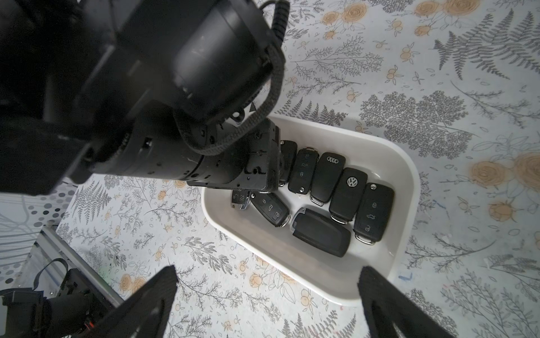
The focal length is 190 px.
In a left-to-right mirrored copy of this picture, which half holds the black car key at [377, 198]: right or left?
Answer:
Left.
Scanning the image from left to right, would you reach the black car key at [377, 198] after or before the gripper?
Answer:
After.
